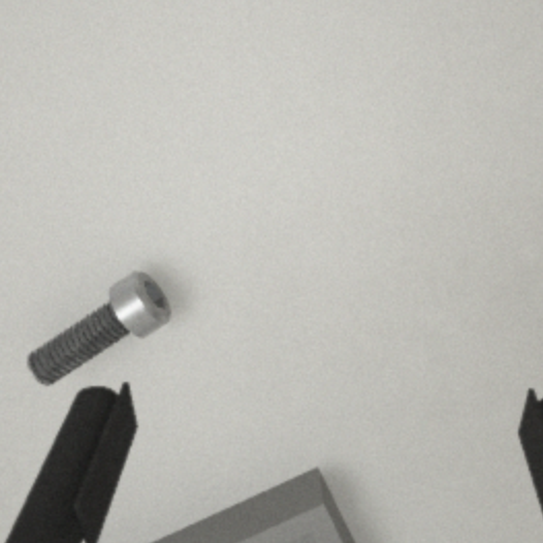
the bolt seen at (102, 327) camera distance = 188 mm.
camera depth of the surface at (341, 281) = 199 mm.
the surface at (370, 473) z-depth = 220 mm.
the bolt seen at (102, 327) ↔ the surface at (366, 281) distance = 82 mm.
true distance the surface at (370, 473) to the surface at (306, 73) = 138 mm.
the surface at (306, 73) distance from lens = 180 mm.
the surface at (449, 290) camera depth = 200 mm.
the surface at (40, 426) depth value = 212 mm.
